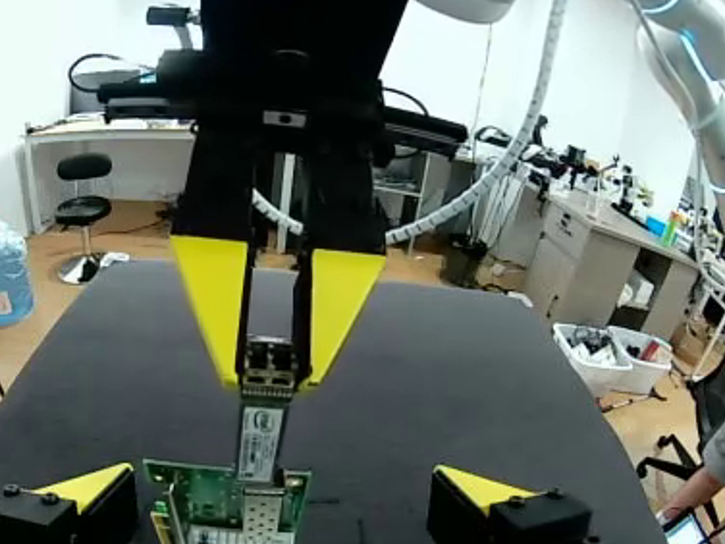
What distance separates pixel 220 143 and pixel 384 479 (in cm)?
28.6

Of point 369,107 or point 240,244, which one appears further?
point 369,107

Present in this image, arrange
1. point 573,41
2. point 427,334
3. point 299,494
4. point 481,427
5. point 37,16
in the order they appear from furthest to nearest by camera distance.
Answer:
point 573,41 → point 37,16 → point 427,334 → point 481,427 → point 299,494

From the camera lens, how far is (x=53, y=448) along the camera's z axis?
0.241m

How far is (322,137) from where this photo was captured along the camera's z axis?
0.492 ft

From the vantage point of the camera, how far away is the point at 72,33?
6.909 feet

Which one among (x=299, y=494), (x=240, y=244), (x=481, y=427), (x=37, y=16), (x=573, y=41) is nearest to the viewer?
(x=240, y=244)

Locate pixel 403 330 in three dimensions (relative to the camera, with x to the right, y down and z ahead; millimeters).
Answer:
(54, 74, 515)

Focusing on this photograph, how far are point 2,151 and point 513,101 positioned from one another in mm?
3517

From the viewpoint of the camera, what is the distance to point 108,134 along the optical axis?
1.976 meters

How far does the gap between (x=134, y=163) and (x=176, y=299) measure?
107.25 inches

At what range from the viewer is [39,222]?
217.0 cm

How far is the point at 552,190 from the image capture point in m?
1.940

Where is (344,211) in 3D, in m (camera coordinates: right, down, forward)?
(-0.006, -0.021, 0.137)

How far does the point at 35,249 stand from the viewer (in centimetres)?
198.3

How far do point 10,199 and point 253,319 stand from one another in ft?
8.405

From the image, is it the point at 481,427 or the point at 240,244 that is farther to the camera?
the point at 481,427

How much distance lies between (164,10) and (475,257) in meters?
2.352

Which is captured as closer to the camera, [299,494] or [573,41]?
[299,494]

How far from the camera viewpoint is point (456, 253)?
2.387 meters

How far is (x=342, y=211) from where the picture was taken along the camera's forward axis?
0.137m

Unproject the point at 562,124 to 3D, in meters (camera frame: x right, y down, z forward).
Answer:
(1.582, -1.159, 2.737)

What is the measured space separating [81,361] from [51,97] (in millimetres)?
2902
